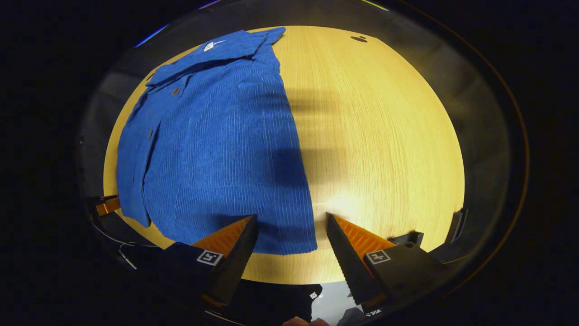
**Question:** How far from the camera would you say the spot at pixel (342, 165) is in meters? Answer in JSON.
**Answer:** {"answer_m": 0.142}

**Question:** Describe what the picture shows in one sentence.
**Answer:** A blue corduroy garment lies on a light wooden table, with two black and orange gripper fingers in front of it.

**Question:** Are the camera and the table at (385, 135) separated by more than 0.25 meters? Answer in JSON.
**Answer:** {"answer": false}

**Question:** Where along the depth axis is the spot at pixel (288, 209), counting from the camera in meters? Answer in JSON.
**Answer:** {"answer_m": 0.131}

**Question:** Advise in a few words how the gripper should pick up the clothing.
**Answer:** Pinch the fabric at an edge

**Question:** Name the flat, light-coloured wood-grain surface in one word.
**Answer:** Table

